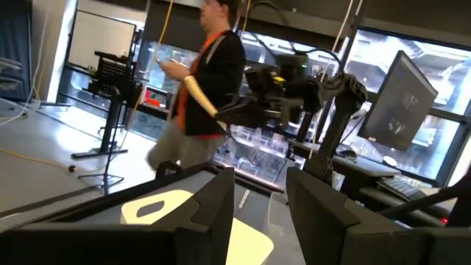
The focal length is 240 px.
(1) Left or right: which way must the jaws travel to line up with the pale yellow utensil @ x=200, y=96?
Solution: left
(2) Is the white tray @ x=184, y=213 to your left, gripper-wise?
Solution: Yes.
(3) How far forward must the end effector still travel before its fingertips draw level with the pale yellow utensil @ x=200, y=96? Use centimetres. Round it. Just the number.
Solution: 29
